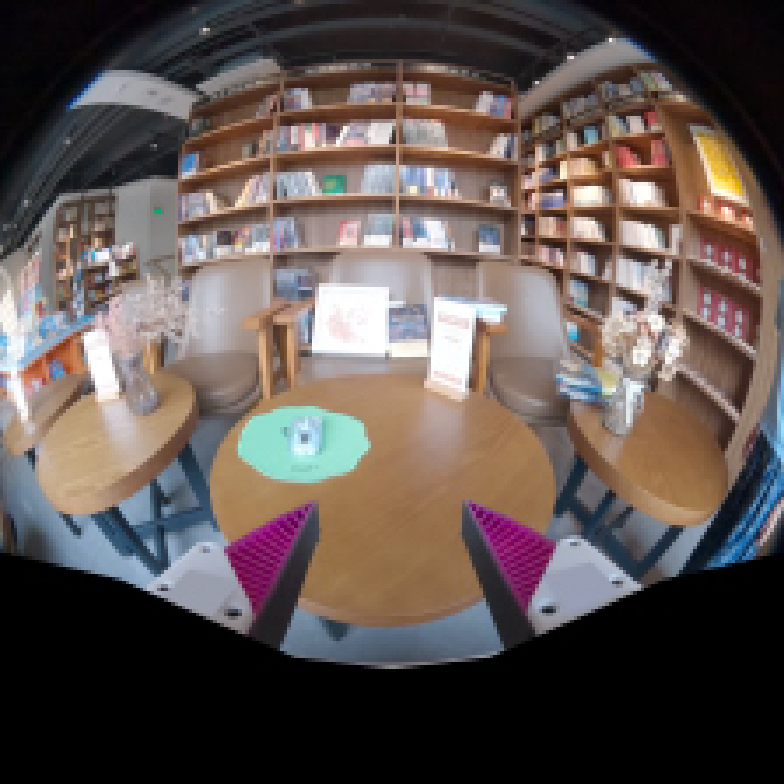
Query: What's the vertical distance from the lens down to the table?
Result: 33.6 centimeters
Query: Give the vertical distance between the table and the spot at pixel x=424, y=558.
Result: 0.0 centimeters
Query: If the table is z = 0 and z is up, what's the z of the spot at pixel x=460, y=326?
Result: 16.7 centimeters
